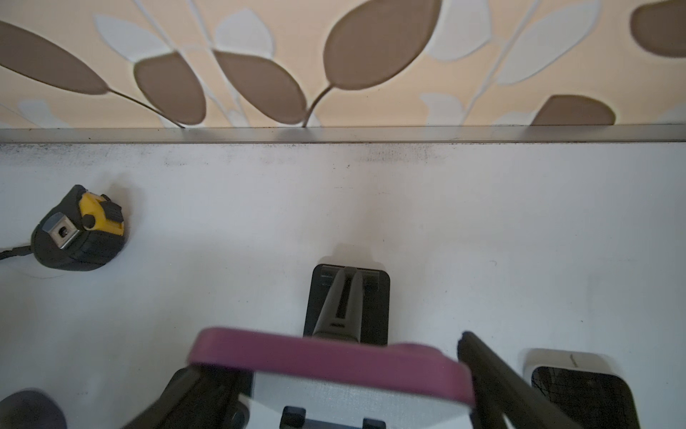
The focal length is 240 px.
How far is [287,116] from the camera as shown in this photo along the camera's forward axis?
290mm

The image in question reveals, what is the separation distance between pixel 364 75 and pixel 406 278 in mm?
189

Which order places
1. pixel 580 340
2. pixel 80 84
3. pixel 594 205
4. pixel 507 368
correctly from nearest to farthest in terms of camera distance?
pixel 507 368 < pixel 580 340 < pixel 594 205 < pixel 80 84

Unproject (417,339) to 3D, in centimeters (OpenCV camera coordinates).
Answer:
(5.5, 10.4, 20.2)

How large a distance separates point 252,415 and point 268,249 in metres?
0.123

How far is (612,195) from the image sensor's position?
0.239m

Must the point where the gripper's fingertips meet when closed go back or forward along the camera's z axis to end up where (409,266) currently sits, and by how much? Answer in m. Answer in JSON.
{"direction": "forward", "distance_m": 0.129}

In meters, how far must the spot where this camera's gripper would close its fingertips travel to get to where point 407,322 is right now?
0.130

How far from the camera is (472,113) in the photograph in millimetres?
279

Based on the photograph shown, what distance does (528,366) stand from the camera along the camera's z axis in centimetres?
19.1

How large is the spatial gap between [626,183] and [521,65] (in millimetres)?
159

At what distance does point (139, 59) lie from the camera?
9.10 inches

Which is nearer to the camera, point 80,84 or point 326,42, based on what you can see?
point 326,42

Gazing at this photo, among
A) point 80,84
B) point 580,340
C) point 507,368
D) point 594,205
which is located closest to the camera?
point 507,368

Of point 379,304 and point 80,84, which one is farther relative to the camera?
point 80,84

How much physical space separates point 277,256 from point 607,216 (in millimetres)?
321

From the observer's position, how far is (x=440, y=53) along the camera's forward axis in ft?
0.714

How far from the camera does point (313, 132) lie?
11.78 inches

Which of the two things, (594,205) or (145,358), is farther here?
(594,205)

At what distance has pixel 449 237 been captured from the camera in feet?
0.760

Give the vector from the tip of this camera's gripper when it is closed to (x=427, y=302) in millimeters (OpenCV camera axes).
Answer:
(67, 28, 117)

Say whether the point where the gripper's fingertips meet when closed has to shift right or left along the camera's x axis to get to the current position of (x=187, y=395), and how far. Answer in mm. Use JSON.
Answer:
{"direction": "left", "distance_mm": 43}

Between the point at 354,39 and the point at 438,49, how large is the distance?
0.247 feet

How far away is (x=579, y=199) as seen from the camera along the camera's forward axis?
0.786 ft

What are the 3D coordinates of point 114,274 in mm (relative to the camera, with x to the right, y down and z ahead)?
(-230, 60, 232)

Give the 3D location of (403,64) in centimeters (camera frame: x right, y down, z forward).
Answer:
(4.9, -12.7, 22.9)

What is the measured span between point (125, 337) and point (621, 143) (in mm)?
529
